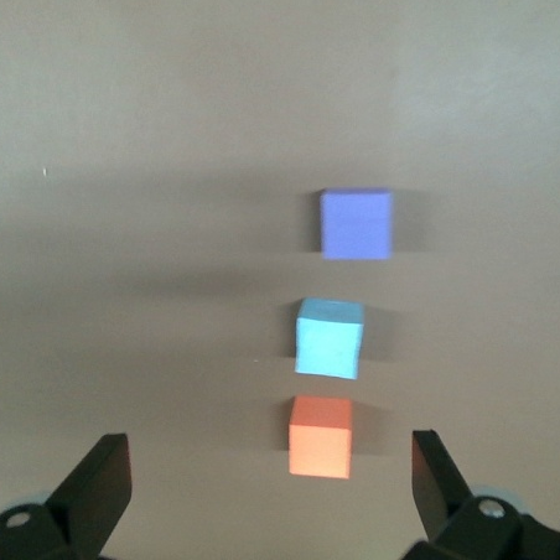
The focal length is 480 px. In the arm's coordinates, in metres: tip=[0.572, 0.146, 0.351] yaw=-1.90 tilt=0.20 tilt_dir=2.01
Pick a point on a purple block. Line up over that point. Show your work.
Purple block: at (356, 224)
Spot straight below the gripper: (331, 252)
Offset right in the picture ≈ 0.022 m
Offset up in the picture ≈ 0.025 m
Picture right, in the arm's axes = (cos(yaw), sin(yaw)) = (cos(-1.90), sin(-1.90)) = (-0.323, -0.946)
Picture up, in the arm's axes = (-sin(yaw), cos(yaw)) = (0.946, -0.323)
Move = offset right · picture right + offset up · picture up = 0.022 · (-0.323, -0.946) + 0.025 · (0.946, -0.323) = (0.017, -0.029) m
Target = tip + move = (0.572, 0.146) + (0.017, -0.029) = (0.589, 0.117) m
Length of the move = √(0.017² + (-0.029)²) = 0.034 m
Lined up already (within 0.02 m)? 0.034 ≥ 0.02, so no
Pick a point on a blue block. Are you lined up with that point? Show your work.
Blue block: at (327, 338)
Spot straight below the gripper: (331, 252)
Offset right in the picture ≈ -0.004 m
Offset up in the picture ≈ -0.089 m
Picture right, in the arm's axes = (cos(yaw), sin(yaw)) = (cos(-1.90), sin(-1.90)) = (-0.323, -0.946)
Picture up, in the arm's axes = (-sin(yaw), cos(yaw)) = (0.946, -0.323)
Move = offset right · picture right + offset up · picture up = -0.004 · (-0.323, -0.946) + (-0.089) · (0.946, -0.323) = (-0.083, 0.033) m
Target = tip + move = (0.572, 0.146) + (-0.083, 0.033) = (0.489, 0.179) m
Length of the move = √((-0.083)² + 0.033²) = 0.089 m
Lined up (within 0.02 m)? 0.089 ≥ 0.02, so no
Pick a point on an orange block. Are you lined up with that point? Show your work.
Orange block: at (321, 436)
Spot straight below the gripper: (331, 252)
Offset right in the picture ≈ -0.011 m
Offset up in the picture ≈ -0.198 m
Picture right, in the arm's axes = (cos(yaw), sin(yaw)) = (cos(-1.90), sin(-1.90)) = (-0.323, -0.946)
Picture up, in the arm's axes = (-sin(yaw), cos(yaw)) = (0.946, -0.323)
Move = offset right · picture right + offset up · picture up = -0.011 · (-0.323, -0.946) + (-0.198) · (0.946, -0.323) = (-0.184, 0.074) m
Target = tip + move = (0.572, 0.146) + (-0.184, 0.074) = (0.388, 0.220) m
Length of the move = √((-0.184)² + 0.074²) = 0.198 m
Lined up (within 0.02 m)? 0.198 ≥ 0.02, so no
